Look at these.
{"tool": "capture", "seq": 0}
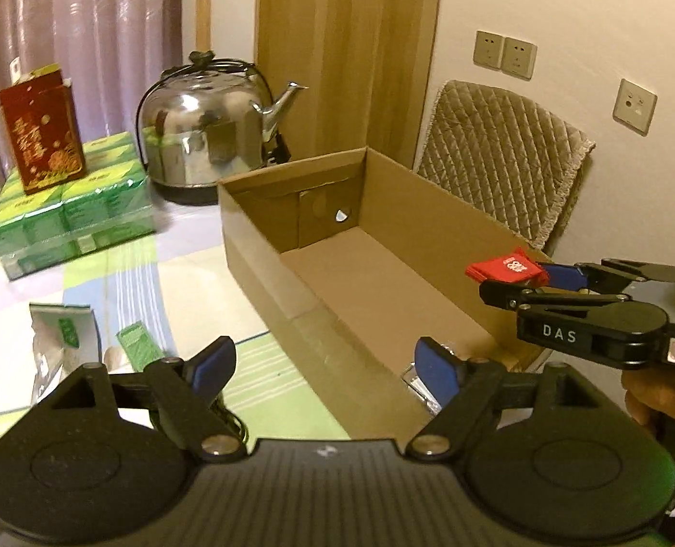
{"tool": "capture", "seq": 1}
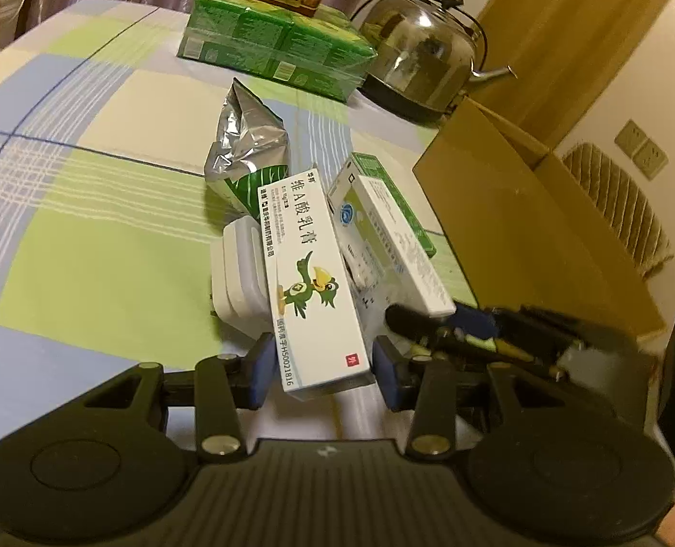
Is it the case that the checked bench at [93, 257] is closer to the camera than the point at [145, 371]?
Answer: No.
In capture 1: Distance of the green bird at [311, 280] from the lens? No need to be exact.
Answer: 158 mm.
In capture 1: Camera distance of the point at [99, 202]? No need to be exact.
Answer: 217 mm.
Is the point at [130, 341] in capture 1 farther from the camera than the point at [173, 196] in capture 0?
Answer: No.
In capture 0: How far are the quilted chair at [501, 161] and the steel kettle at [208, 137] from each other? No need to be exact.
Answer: 614 mm.
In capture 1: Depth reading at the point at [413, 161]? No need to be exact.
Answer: 488 mm.
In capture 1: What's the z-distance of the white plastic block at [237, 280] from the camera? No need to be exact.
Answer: 176 mm.
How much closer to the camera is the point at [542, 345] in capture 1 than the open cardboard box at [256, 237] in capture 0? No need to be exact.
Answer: 125 mm.
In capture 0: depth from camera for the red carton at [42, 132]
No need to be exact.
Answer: 339 mm.
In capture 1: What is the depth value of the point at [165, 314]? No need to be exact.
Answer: 200 mm.
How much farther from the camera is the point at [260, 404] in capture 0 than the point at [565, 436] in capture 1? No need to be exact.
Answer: 257 mm.
